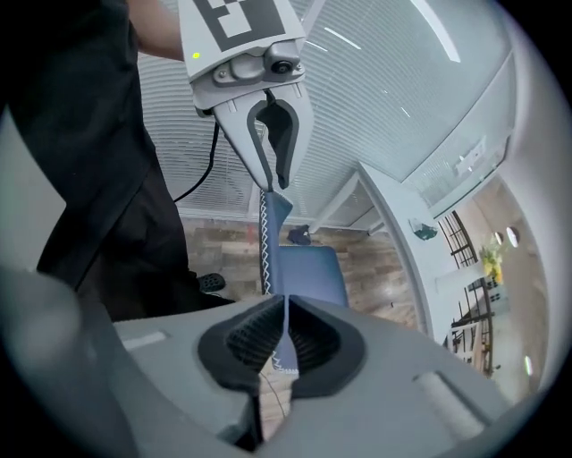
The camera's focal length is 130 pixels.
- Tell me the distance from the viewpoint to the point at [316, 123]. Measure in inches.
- approximately 20.9 inches
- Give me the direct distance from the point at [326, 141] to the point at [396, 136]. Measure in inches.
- approximately 17.6 inches
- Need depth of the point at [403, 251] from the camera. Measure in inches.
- approximately 18.4 inches
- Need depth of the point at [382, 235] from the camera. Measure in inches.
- approximately 68.8 inches
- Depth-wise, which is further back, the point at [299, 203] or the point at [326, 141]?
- the point at [299, 203]
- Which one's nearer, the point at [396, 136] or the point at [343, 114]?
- the point at [343, 114]
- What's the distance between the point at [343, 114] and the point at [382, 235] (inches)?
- approximately 71.5 inches
